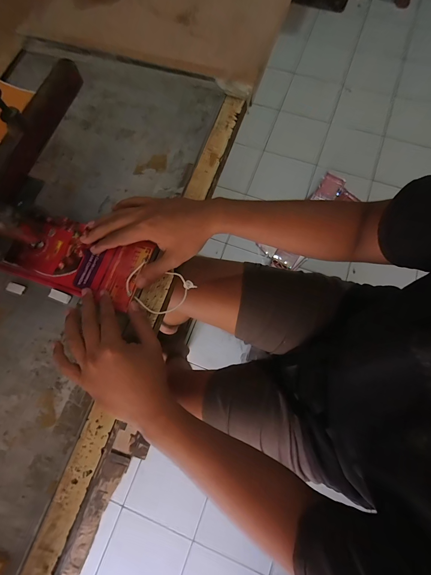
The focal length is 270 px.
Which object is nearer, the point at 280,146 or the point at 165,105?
the point at 165,105

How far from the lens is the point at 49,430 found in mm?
331

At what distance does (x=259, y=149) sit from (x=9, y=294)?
150.2 centimetres

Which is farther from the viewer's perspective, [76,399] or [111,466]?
[111,466]

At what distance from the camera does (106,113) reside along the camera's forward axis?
18.16 inches

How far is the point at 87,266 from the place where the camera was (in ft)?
1.271

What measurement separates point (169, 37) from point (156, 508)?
1.511m

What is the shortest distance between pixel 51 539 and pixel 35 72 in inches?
28.94

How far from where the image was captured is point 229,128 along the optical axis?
450 mm

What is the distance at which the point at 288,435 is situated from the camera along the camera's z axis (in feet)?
1.660

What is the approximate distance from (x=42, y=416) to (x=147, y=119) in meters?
0.472

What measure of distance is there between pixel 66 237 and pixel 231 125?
1.052 ft

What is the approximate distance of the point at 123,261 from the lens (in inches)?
15.00

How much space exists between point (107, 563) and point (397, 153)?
244.6 centimetres

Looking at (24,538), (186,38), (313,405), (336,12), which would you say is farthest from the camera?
(336,12)

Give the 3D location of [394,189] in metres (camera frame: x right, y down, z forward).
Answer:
(0.989, -0.542, 1.486)

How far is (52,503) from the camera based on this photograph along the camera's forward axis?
31.1 cm

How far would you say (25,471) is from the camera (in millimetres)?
319

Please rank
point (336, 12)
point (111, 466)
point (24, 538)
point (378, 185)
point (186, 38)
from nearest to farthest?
1. point (24, 538)
2. point (186, 38)
3. point (111, 466)
4. point (378, 185)
5. point (336, 12)

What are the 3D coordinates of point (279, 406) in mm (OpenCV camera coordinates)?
(124, 232, 524)

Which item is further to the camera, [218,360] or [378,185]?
[378,185]

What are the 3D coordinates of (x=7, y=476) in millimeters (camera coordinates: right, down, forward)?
(-246, 223, 318)

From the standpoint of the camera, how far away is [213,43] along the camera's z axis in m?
0.493
